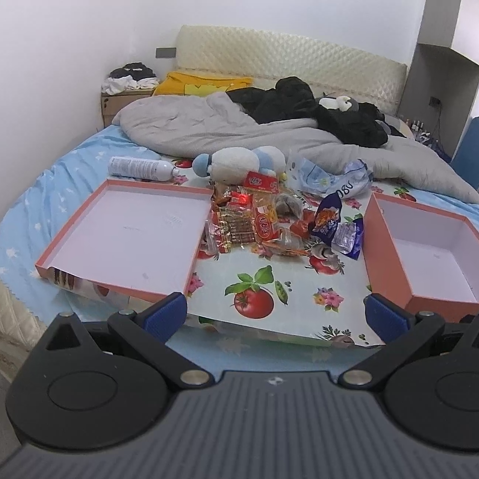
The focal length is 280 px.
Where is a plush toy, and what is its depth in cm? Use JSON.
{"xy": [237, 164], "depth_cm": 68.5}
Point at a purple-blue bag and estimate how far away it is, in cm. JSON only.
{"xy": [327, 221], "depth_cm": 61.5}
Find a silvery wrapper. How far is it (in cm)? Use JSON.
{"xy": [348, 236], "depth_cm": 63.1}
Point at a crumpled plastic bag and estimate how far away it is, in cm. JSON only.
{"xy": [333, 177], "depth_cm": 82.8}
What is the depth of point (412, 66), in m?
1.770
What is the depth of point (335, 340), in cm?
41.5
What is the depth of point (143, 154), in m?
0.833
